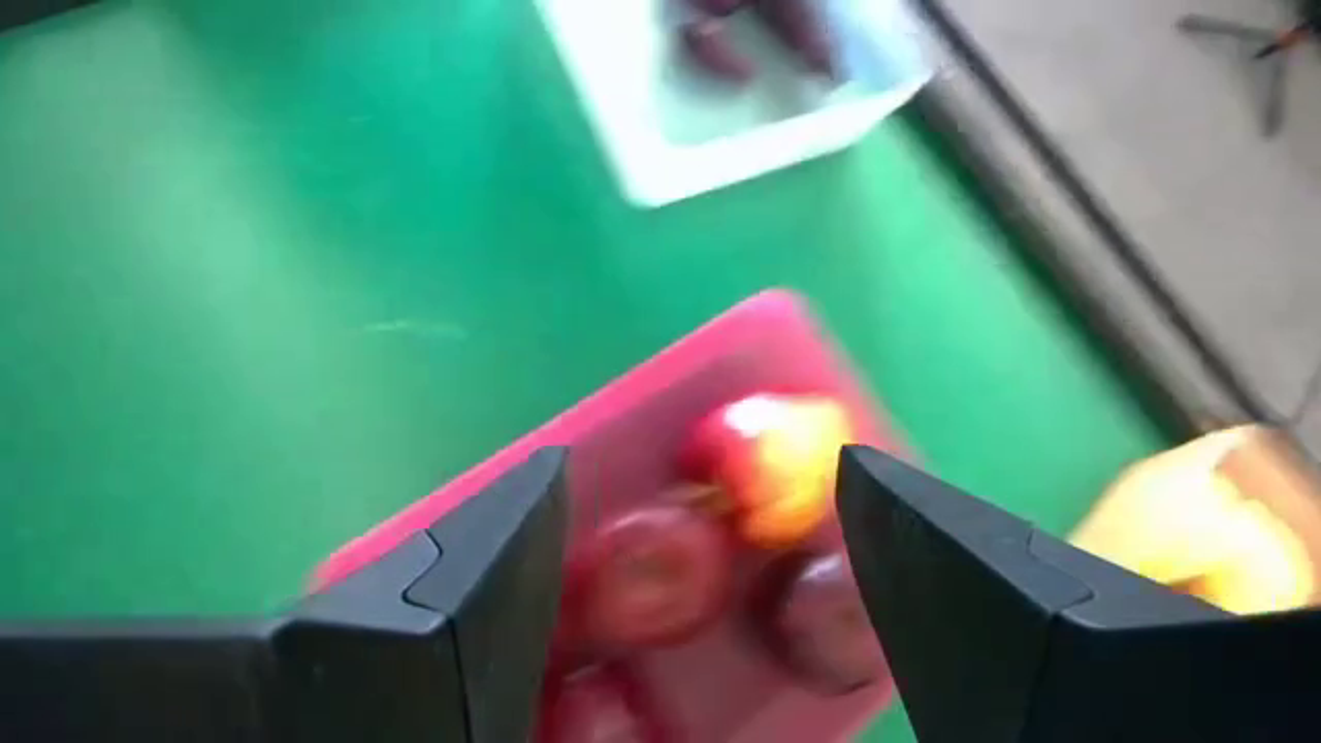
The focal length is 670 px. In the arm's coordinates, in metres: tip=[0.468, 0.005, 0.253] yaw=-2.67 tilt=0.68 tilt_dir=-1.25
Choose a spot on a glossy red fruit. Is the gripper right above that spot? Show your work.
Glossy red fruit: pixel (653, 574)
Where the gripper would land: (630, 548)
Offset right in the image: about 0.010 m
Offset up in the image: about -0.011 m
Image right, in the arm's axes = (cos(yaw), sin(yaw)) = (cos(-2.67), sin(-2.67)) = (-0.891, -0.454)
Image up, in the arm's axes = (-sin(yaw), cos(yaw)) = (0.454, -0.891)
Move = offset right * image right + offset up * image up = 0.010 * (-0.891, -0.454) + (-0.011) * (0.454, -0.891) = (-0.014, 0.005) m
Target = tip + move = (0.468, 0.005) + (-0.014, 0.005) = (0.454, 0.010) m
Distance to move = sqrt((-0.014)^2 + 0.005^2) = 0.015 m
Lined up (within 0.02 m)? 0.015 < 0.02, so yes
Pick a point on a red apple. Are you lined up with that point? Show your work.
Red apple: pixel (764, 444)
Where the gripper would land: (630, 548)
Offset right in the image: about 0.063 m
Offset up in the image: about 0.048 m
Image right, in the arm's axes = (cos(yaw), sin(yaw)) = (cos(-2.67), sin(-2.67)) = (-0.891, -0.454)
Image up, in the arm's axes = (-sin(yaw), cos(yaw)) = (0.454, -0.891)
Move = offset right * image right + offset up * image up = 0.063 * (-0.891, -0.454) + 0.048 * (0.454, -0.891) = (-0.034, -0.071) m
Target = tip + move = (0.468, 0.005) + (-0.034, -0.071) = (0.434, -0.066) m
Distance to move = sqrt((-0.034)^2 + (-0.071)^2) = 0.079 m
Lined up (within 0.02 m)? 0.079 >= 0.02, so no
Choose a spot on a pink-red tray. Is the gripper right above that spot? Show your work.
Pink-red tray: pixel (758, 351)
Where the gripper would land: (630, 548)
Offset right in the image: about 0.072 m
Offset up in the image: about 0.106 m
Image right, in the arm's axes = (cos(yaw), sin(yaw)) = (cos(-2.67), sin(-2.67)) = (-0.891, -0.454)
Image up, in the arm's axes = (-sin(yaw), cos(yaw)) = (0.454, -0.891)
Move = offset right * image right + offset up * image up = 0.072 * (-0.891, -0.454) + 0.106 * (0.454, -0.891) = (-0.016, -0.127) m
Target = tip + move = (0.468, 0.005) + (-0.016, -0.127) = (0.452, -0.122) m
Distance to move = sqrt((-0.016)^2 + (-0.127)^2) = 0.128 m
Lined up (within 0.02 m)? 0.128 >= 0.02, so no
